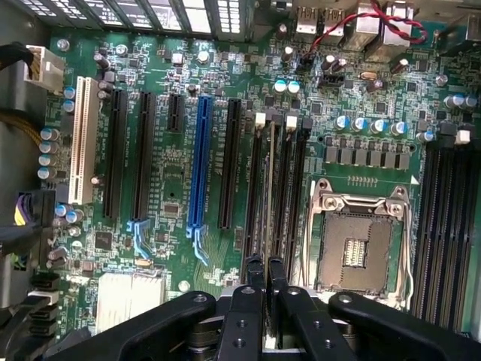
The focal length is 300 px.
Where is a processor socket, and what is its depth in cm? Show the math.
Position in the image: (353, 244)
Edges: (321, 241), (410, 240)
Apparent size = √((410 − 321)² + (241 − 240)²) = 89 px
True size ≈ 6.3 cm
Distance from the camera = focal length × true size ÷ apparent size = 300 × 6.3 ÷ 89 = 21.2 cm
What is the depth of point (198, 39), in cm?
20.8
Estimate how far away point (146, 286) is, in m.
0.205
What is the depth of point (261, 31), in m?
0.208
